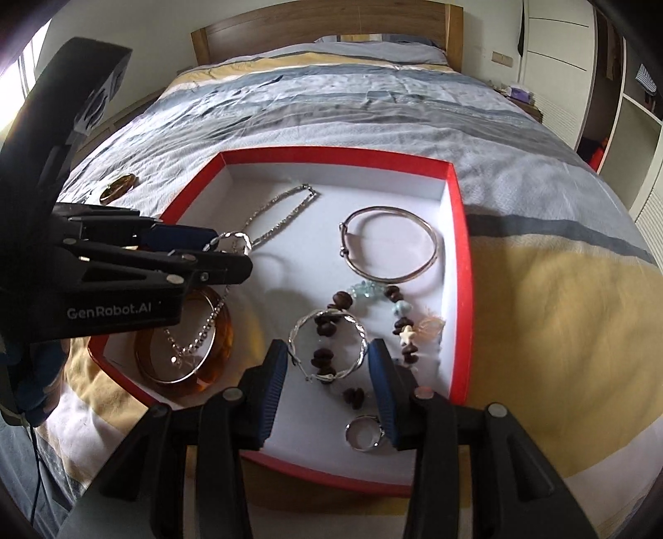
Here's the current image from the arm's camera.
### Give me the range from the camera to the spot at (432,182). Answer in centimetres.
17.9cm

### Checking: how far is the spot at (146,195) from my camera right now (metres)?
0.259m

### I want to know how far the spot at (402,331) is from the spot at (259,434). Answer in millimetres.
92mm

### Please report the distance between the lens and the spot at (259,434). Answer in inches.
2.5in

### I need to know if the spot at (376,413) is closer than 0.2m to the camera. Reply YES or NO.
YES

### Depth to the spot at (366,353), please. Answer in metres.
0.127m

